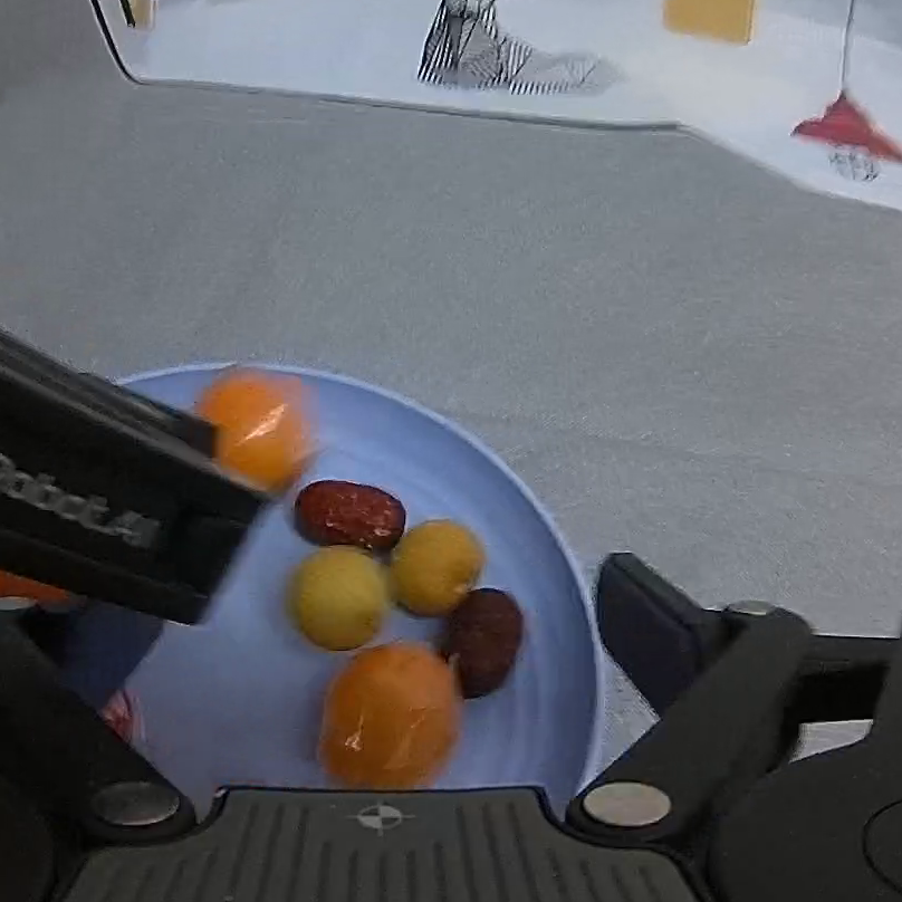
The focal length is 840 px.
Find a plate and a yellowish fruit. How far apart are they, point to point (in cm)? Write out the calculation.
Plate: pixel (226, 692), depth ≈ 21.1 cm
Yellowish fruit: pixel (437, 562), depth ≈ 22.8 cm
Gap across the image ≈ 6.7 cm
Depth gap = 22.8 - 21.1 = 1.7 cm
Straight-line distance = √(gap across the image² + depth gap²) = √(6.7² + 1.7²) = 6.9 cm
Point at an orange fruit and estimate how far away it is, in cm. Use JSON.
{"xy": [393, 698], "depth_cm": 18.7}
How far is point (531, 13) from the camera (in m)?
0.489
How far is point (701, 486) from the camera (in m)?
0.274
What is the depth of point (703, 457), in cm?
28.3
